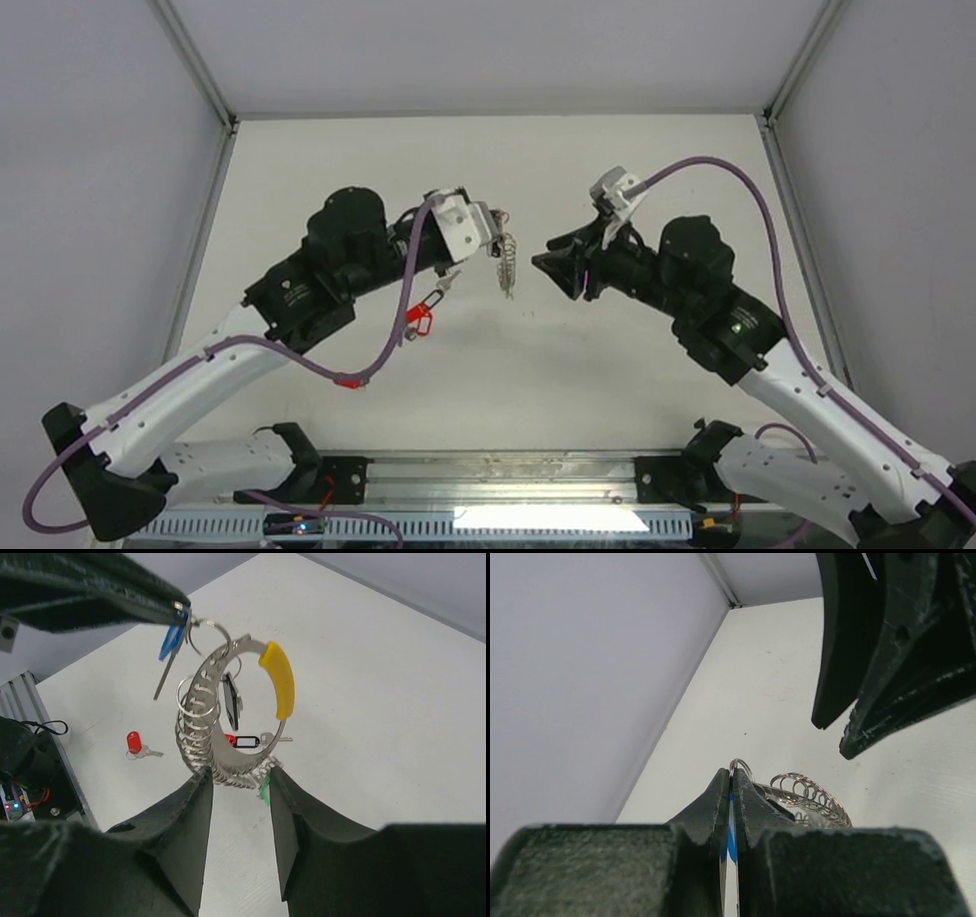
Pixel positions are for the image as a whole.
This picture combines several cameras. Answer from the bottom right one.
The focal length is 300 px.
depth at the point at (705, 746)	64.7 centimetres
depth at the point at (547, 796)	57.9 centimetres
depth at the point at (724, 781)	12.1 centimetres
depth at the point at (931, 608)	11.8 centimetres
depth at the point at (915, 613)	11.7 centimetres
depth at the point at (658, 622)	72.2 centimetres
